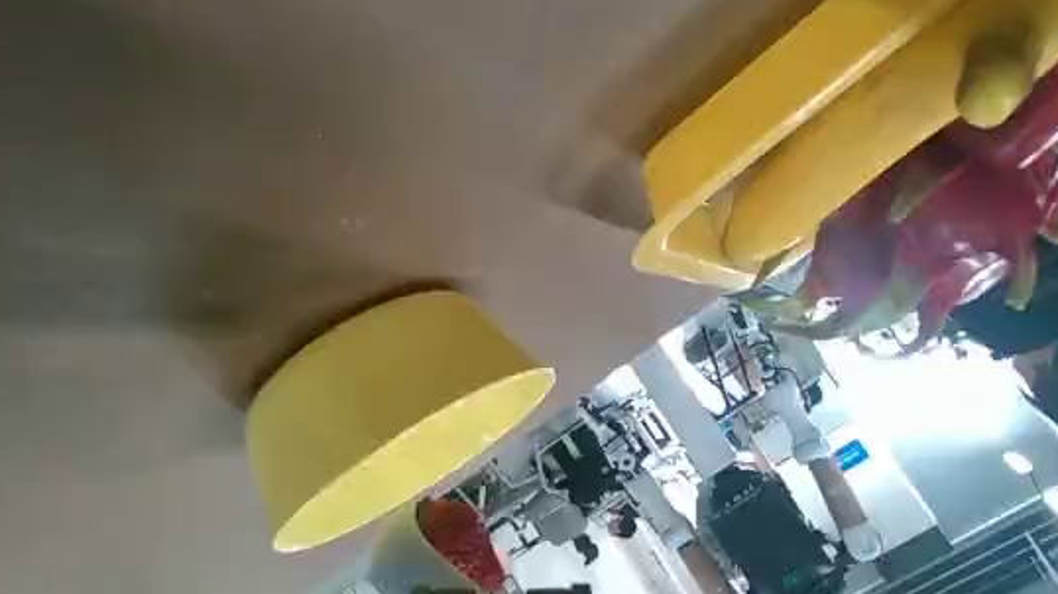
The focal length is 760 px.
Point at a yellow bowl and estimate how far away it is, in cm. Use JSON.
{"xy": [384, 410], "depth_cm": 22.9}
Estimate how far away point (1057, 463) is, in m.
5.748
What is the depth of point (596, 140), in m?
0.244
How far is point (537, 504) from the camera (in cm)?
578.7
